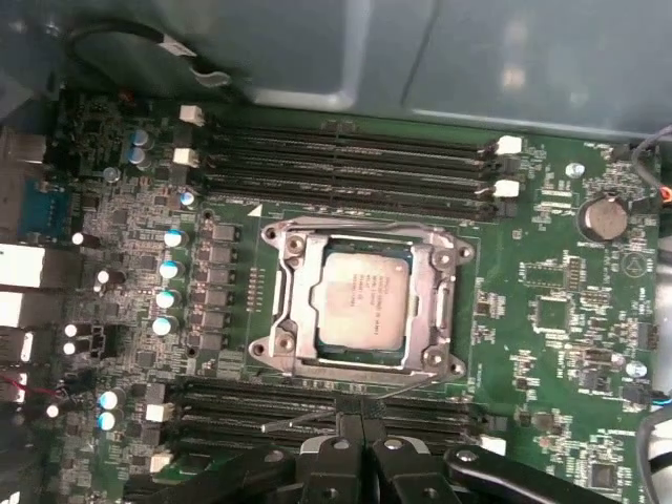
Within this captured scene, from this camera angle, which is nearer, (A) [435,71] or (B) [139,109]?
(A) [435,71]

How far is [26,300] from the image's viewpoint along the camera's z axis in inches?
6.95

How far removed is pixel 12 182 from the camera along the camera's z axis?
185 millimetres

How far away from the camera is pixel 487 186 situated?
0.652 feet

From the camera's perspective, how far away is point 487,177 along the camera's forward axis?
0.200 m

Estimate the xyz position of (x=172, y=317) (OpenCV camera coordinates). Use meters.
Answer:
(-0.079, 0.029, 0.201)

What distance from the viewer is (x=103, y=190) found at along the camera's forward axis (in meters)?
0.207

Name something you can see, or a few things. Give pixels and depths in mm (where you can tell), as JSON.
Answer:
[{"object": "chip", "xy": [362, 300], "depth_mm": 195}, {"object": "thin wire lever", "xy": [305, 417]}, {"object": "green board", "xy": [557, 314], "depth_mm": 204}]

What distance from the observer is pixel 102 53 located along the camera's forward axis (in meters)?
0.172

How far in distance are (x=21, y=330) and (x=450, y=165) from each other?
21.3 cm

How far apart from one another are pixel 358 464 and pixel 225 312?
0.388 ft

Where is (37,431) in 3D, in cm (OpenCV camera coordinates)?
(-14.3, 8.3, 19.6)

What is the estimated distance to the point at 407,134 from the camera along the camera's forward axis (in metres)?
0.209

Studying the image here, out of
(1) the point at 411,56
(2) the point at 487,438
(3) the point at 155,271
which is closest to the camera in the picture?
(1) the point at 411,56

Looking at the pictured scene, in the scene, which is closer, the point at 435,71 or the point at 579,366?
the point at 435,71

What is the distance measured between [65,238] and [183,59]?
10.6 cm

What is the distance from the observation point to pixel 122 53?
173 millimetres

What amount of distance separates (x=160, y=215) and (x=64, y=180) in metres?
0.051
